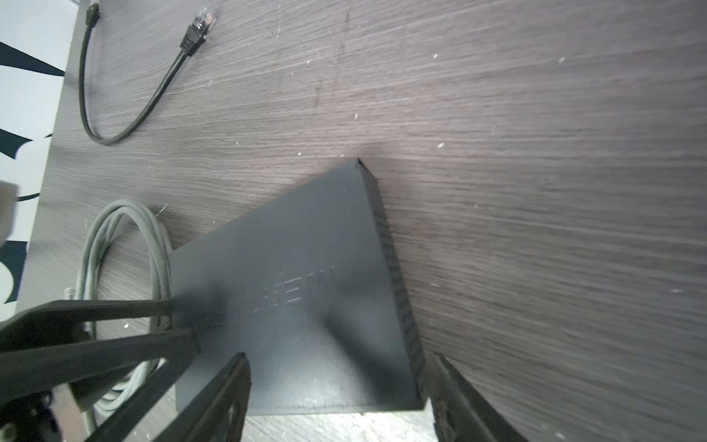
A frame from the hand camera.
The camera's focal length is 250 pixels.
Where does the matte-black rectangular box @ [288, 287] sit laterally compared with the fingertips, in meters? Tell me briefly.
It's 0.025 m left.
fingertips to the matte-black rectangular box, forward component along the approach axis only, in meters? Tell me briefly.
Around 0.039 m to go.
